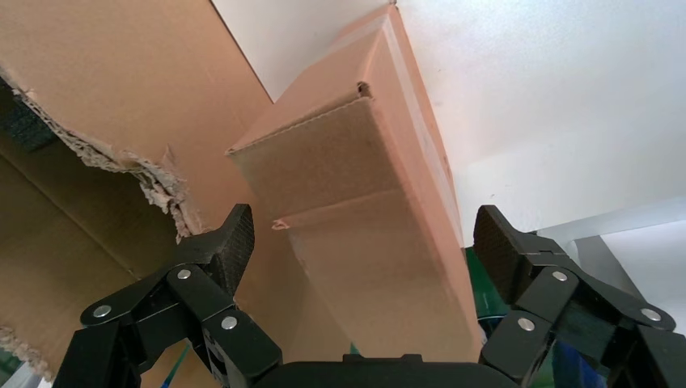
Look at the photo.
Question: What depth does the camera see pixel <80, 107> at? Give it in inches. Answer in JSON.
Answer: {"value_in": 6.8}

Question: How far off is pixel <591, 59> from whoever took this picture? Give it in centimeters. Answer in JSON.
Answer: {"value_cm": 32.1}

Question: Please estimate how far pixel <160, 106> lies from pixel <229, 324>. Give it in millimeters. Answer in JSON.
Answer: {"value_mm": 188}

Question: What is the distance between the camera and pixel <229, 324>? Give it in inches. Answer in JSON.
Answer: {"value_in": 3.4}

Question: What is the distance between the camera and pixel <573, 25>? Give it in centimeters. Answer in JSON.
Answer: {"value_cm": 30.2}

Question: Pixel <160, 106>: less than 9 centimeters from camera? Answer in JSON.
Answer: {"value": false}

